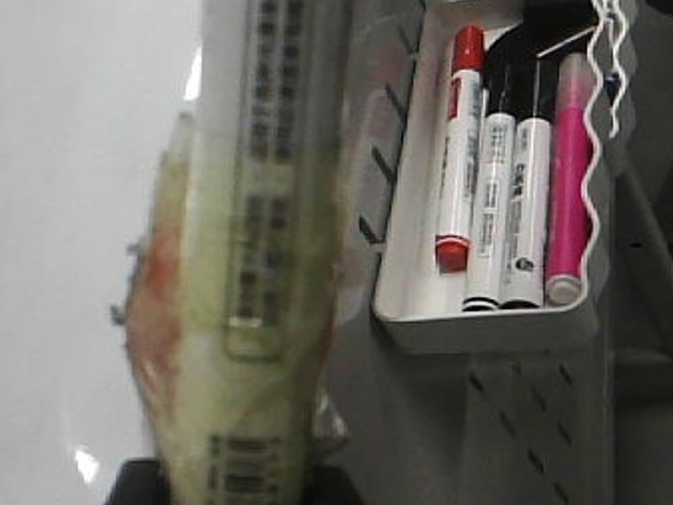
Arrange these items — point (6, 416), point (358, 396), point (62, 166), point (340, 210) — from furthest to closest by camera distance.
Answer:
1. point (358, 396)
2. point (62, 166)
3. point (6, 416)
4. point (340, 210)

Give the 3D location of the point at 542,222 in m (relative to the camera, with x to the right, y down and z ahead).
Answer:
(0.084, -0.012, 0.418)

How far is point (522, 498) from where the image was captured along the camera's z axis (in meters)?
0.539

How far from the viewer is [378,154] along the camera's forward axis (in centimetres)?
44.9

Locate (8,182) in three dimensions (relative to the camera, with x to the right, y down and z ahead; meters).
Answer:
(-0.083, -0.018, 0.244)

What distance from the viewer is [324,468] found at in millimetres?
114

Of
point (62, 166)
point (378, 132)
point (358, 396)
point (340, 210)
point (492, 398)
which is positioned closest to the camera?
point (340, 210)

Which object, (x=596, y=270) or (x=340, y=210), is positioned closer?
(x=340, y=210)

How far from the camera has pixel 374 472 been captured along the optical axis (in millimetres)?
396

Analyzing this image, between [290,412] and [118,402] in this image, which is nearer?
[290,412]

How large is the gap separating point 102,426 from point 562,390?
46.1 centimetres

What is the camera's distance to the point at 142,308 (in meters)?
0.115

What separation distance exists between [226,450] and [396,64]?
400 millimetres

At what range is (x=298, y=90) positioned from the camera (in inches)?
3.70

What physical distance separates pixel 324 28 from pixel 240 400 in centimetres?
3.9

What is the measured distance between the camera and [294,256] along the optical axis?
99 millimetres

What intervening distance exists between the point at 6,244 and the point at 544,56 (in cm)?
31.7

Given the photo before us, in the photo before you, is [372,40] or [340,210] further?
[372,40]

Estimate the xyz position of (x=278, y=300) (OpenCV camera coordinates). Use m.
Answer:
(-0.006, 0.005, 0.100)

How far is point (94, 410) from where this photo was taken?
22.4 cm

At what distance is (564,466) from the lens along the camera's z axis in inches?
24.25

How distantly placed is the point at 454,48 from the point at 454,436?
19.5 cm

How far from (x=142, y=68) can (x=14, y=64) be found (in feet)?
0.118
